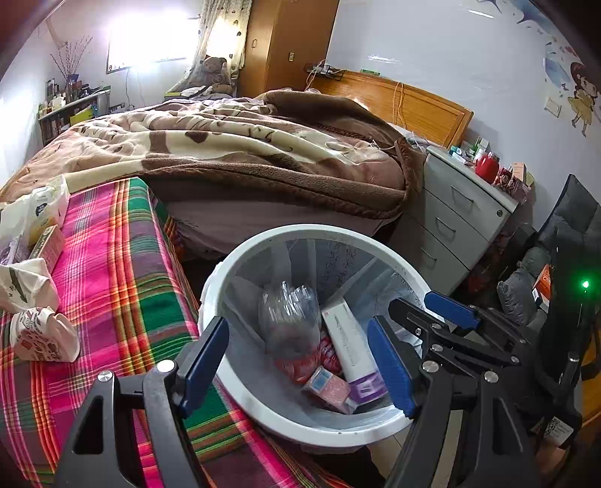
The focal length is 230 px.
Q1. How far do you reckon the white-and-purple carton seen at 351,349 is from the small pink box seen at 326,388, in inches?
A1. 2.2

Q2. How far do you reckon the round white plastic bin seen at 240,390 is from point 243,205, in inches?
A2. 15.9

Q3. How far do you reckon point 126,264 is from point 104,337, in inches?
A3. 3.3

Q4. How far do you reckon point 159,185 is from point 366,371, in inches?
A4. 17.9

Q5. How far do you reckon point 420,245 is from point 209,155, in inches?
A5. 32.8

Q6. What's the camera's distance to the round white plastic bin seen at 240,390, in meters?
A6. 0.137

